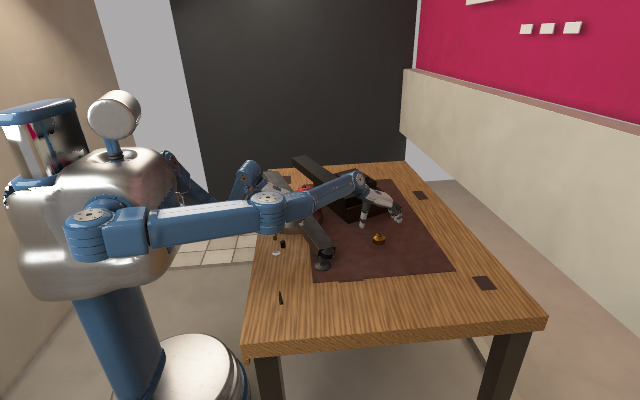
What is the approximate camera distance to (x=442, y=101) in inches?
89.17

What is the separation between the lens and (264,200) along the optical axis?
101.6cm

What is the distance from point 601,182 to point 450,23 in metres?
1.663

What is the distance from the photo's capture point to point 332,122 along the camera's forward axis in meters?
3.167

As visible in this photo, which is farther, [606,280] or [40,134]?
[606,280]

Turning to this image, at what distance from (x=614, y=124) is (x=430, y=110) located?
1.441m

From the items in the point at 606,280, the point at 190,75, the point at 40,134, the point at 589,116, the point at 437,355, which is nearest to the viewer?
the point at 40,134

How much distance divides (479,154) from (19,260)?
201.3 cm

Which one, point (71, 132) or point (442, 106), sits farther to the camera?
point (442, 106)

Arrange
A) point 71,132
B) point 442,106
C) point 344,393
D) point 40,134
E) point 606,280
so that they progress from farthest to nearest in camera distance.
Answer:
1. point 442,106
2. point 344,393
3. point 606,280
4. point 71,132
5. point 40,134

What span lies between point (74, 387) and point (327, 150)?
2.531 m

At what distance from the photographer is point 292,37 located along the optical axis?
2822 millimetres

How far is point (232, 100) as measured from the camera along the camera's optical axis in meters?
3.006

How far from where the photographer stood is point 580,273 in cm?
122.5

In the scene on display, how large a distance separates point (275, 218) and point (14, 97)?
202.3 cm

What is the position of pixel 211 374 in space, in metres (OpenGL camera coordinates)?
(-0.489, -0.786, -1.504)

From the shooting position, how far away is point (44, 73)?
221.4cm

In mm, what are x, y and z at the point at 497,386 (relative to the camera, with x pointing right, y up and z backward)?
(691, -726, -1299)

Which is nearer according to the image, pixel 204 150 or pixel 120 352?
pixel 120 352

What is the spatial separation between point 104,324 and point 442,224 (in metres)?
1.489

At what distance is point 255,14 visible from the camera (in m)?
2.726

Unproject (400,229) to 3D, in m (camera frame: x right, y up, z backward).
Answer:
(0.394, -0.144, -1.633)

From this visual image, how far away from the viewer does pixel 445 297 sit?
1.212 meters
